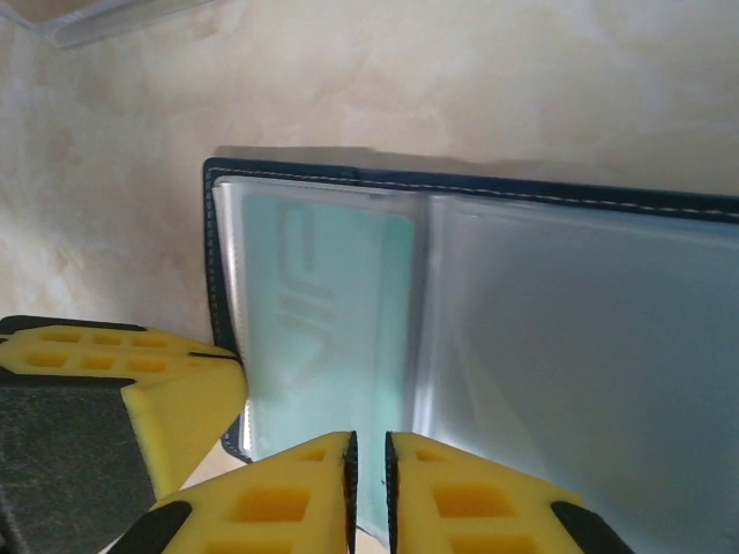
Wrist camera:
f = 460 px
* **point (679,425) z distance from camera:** 81mm
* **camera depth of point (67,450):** 107mm
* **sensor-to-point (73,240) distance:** 204mm
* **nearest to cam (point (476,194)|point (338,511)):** point (338,511)
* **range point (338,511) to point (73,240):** 195mm
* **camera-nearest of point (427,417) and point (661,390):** point (661,390)
